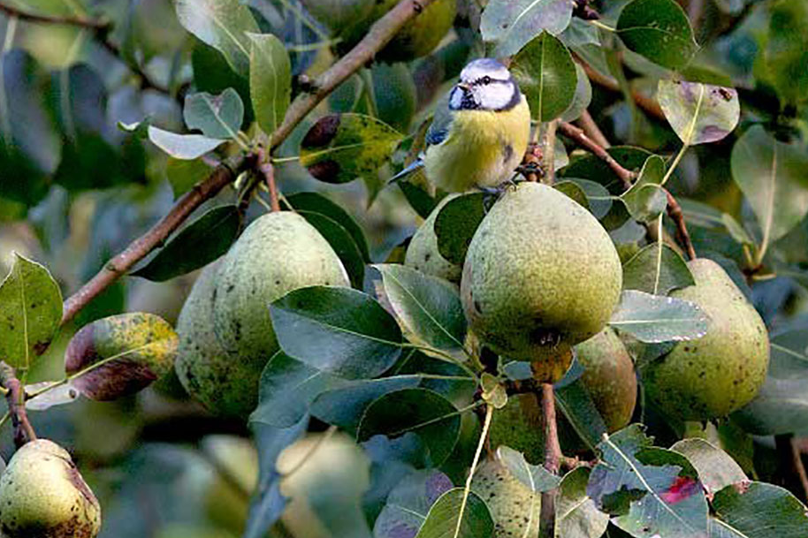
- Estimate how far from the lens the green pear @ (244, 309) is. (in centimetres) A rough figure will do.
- 109 centimetres.
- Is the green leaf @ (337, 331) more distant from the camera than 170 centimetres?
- no
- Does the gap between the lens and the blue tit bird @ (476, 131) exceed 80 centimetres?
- yes
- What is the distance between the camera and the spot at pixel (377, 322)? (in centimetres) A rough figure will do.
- It's about 106 centimetres away.
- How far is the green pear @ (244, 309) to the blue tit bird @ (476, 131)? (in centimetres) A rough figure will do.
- approx 18 centimetres
